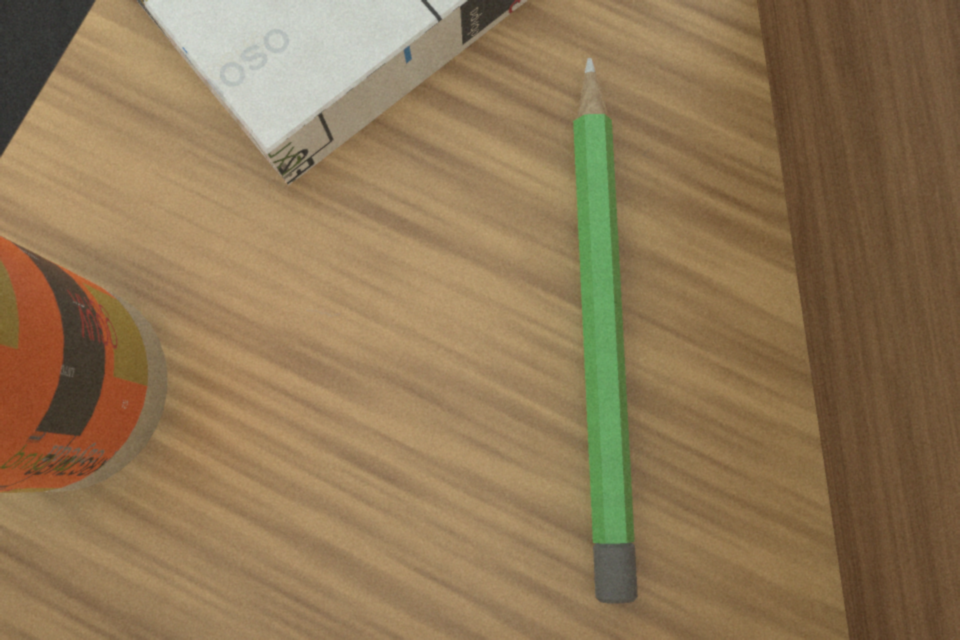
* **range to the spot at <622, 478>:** 239 millimetres.
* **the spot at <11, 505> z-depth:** 248 millimetres.
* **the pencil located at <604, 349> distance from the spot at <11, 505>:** 158 millimetres.
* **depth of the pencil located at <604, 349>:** 244 millimetres.
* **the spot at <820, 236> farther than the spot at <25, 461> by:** 42 millimetres.
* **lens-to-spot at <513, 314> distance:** 256 millimetres.
